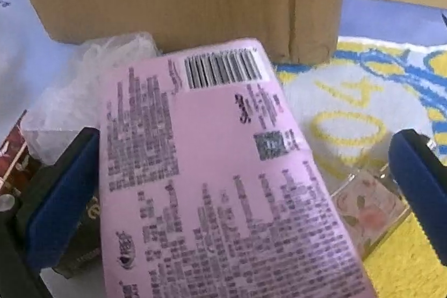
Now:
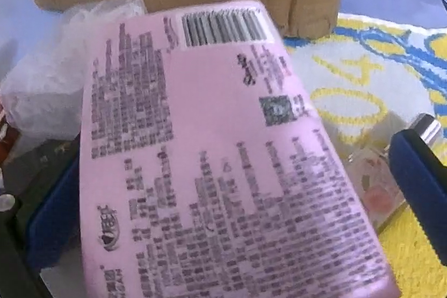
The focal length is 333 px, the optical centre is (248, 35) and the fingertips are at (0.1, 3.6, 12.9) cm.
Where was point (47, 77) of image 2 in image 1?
[65, 113]
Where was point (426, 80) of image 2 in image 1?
[424, 99]
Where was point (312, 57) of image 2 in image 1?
[314, 82]
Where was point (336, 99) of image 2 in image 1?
[336, 122]
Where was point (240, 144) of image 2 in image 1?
[236, 177]
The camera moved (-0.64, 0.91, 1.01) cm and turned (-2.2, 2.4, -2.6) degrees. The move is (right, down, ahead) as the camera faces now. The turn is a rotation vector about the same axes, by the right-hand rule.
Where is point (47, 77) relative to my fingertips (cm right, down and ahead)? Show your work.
Same point in image 1: (65, 113)
Lens distortion: too large to triangulate
Depth ≈ 12.6 cm
Right of the camera ≈ -8.8 cm
Down from the camera ≈ 1.8 cm
From the fingertips = (right, down, depth) - fingertips = (-8.8, 1.8, 12.6) - (0.1, 3.6, 12.9) = (-8.9, -1.8, -0.3) cm
Between the fingers? no
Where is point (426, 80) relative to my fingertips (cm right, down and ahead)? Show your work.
Same point in image 1: (424, 99)
Lens distortion: large, but it has little effect on this depth
With the camera's turn undone = (424, 99) rotated by (2.2, -2.4, 2.6) degrees = (403, 92)
Shift in x = 403 - 426 = -23 px
Pixels from centre = 403 - 248 = 155 px
Depth = (focal length · move right - pixels from centre · move ahead) / shift = (333 · (-0.64) - 155 · 1.01) / (-23) = (-213.12 - 156.55) / (-23) = -369.67 / (-23) = 16.1 cm
Right of the camera ≈ 9.7 cm
Down from the camera ≈ 2.4 cm
From the fingertips = (right, down, depth) - fingertips = (9.7, 2.4, 16.1) - (0.1, 3.6, 12.9) = (9.6, -1.2, 3.2) cm
Between the fingers? no
